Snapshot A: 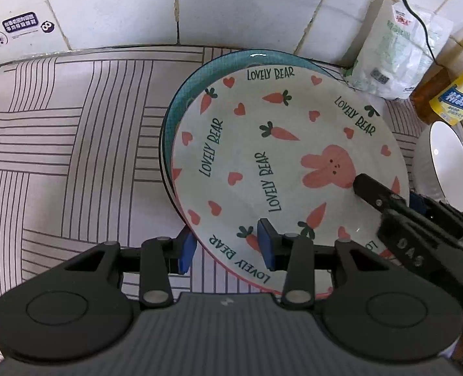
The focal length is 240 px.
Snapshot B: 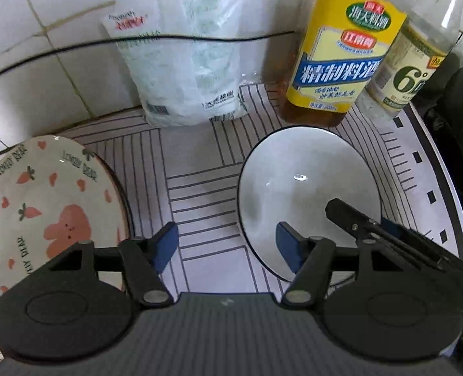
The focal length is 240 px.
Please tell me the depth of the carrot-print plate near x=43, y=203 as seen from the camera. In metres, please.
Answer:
approx. 0.183 meters
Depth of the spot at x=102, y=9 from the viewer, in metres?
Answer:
approx. 0.132 meters
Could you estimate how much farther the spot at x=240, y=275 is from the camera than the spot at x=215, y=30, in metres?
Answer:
approx. 0.050 meters
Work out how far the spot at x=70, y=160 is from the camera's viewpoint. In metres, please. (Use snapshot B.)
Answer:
approx. 0.184 meters
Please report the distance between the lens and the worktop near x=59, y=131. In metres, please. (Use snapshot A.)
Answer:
approx. 0.205 meters
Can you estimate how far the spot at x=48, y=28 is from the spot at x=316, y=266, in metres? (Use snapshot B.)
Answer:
approx. 0.244 meters
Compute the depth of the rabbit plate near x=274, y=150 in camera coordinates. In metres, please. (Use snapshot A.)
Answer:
approx. 0.191 meters
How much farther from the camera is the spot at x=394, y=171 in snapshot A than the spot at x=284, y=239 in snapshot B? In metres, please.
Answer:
0.047 meters
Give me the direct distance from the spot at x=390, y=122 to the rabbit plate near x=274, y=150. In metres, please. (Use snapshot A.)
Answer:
approx. 0.206 meters
